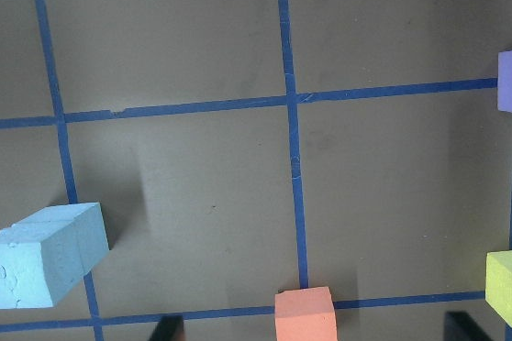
What is the current distance between the fingertips and the block at <306, 312> (cm)? Round it. Say it as you would aloud.
Answer:
Twenty-nine centimetres.
